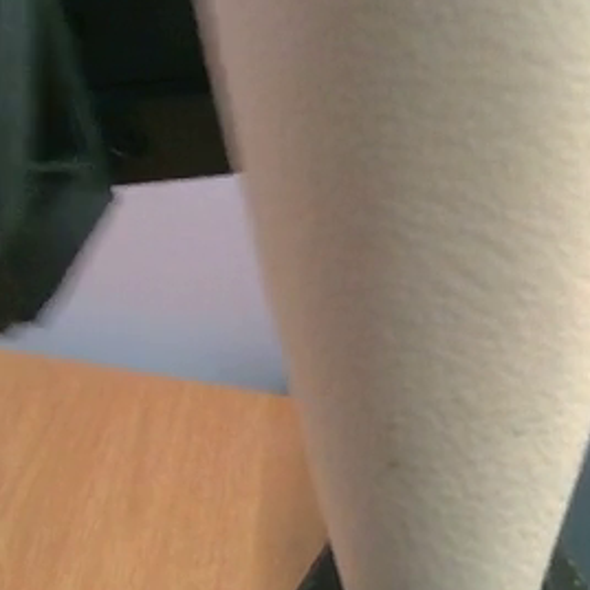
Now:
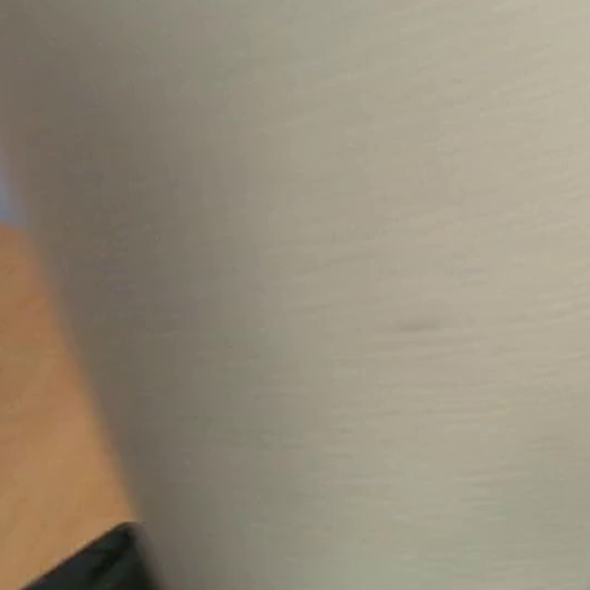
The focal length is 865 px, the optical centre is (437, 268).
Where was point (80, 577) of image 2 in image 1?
on the gripper
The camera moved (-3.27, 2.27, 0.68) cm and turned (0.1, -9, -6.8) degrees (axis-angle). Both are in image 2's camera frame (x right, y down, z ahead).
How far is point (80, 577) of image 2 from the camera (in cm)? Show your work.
In image 1: it moves with the camera, so can't triangulate
Depth ≈ 7.7 cm
